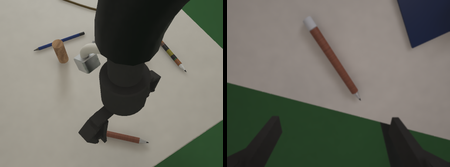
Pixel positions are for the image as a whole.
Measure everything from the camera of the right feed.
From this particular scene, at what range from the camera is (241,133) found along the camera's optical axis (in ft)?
5.264

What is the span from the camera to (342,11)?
0.520ft

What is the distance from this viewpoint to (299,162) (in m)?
1.823

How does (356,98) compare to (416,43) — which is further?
(356,98)

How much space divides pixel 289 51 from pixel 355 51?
101 millimetres

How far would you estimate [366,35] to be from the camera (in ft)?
0.557

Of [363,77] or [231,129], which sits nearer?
[363,77]

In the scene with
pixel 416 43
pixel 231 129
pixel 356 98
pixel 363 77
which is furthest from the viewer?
pixel 231 129

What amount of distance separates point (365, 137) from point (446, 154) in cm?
93.5

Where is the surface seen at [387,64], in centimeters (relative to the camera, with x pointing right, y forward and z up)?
(7.3, 18.8, 2.8)

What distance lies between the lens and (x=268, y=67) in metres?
0.211

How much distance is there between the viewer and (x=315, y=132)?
57.20 inches

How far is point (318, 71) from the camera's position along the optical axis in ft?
0.671

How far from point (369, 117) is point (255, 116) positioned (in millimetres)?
1565

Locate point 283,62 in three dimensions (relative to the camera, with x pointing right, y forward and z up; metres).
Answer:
(-0.088, 0.203, 0.034)

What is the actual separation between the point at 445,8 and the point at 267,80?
0.898ft

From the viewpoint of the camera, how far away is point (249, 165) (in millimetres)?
65

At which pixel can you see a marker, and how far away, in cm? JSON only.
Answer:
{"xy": [330, 55], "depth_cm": 17.7}
